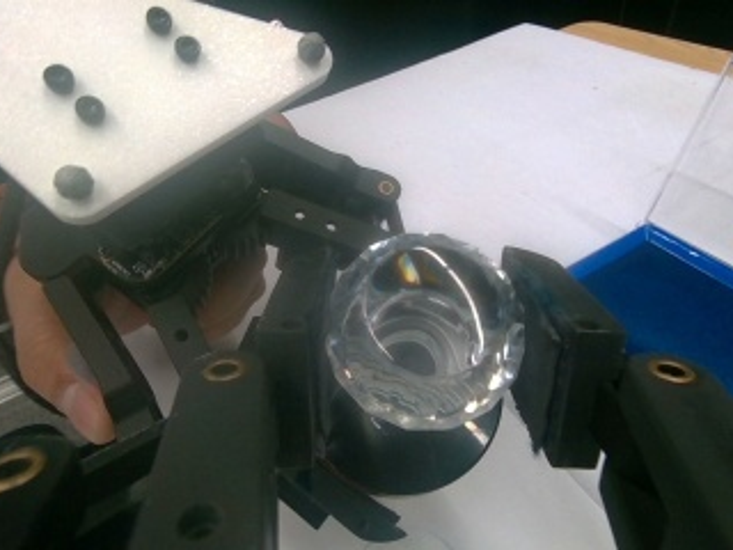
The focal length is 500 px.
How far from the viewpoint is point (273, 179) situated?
15.4 cm

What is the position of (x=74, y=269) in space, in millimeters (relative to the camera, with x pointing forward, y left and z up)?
(128, 74, 1)

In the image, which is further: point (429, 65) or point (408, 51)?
point (408, 51)

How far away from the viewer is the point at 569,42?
494 millimetres

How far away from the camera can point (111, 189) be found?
0.085 m

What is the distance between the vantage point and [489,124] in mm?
389

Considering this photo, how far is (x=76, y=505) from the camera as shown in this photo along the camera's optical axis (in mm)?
60

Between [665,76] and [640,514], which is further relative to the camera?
[665,76]

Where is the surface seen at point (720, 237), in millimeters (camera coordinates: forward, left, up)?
(263, -191, 20)

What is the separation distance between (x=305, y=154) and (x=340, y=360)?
3.38 inches

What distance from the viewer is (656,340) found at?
8.08 inches

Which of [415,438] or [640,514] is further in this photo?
[415,438]

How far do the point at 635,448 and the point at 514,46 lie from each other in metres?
0.519

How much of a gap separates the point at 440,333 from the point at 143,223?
0.291ft

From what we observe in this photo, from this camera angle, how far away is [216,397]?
6.6 centimetres

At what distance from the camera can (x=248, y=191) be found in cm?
14.4

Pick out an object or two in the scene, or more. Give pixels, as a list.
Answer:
- clear faceted handle (420, 333)

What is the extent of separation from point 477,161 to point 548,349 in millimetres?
293
